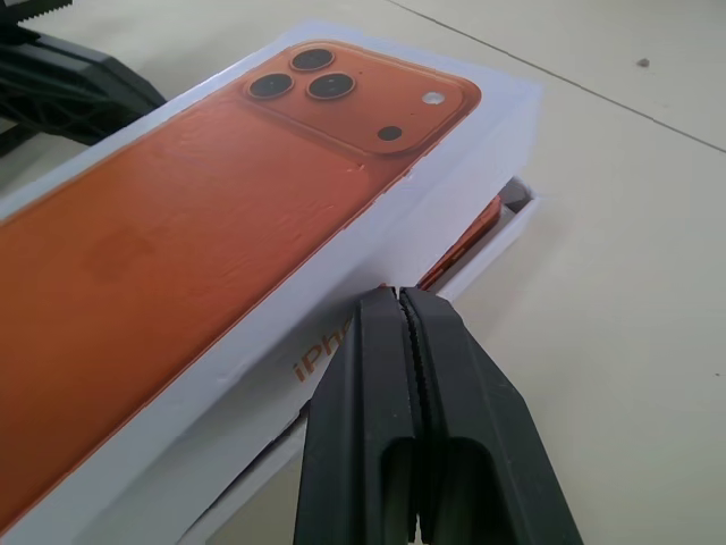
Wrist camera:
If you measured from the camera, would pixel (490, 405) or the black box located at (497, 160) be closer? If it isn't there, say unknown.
unknown
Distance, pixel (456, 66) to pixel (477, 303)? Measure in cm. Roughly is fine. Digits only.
7
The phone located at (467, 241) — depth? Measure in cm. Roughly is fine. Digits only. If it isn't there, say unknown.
13
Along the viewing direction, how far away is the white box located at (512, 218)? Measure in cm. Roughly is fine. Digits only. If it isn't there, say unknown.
15
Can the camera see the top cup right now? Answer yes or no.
no
